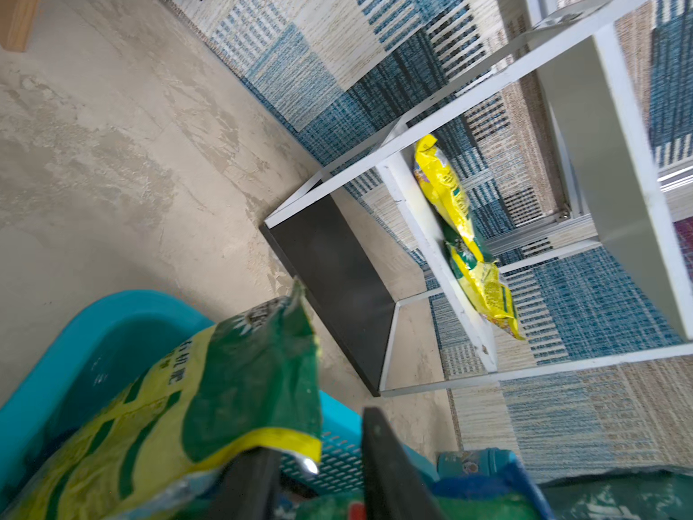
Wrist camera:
Input: Less than 10 in from the camera: is that where point (x=600, y=318) is?
Output: no
Input: Less than 7 in from the camera: is that where point (x=38, y=42) is?
Output: no
Input: Less than 50 in from the camera: is that where point (x=286, y=110) is?
Output: yes
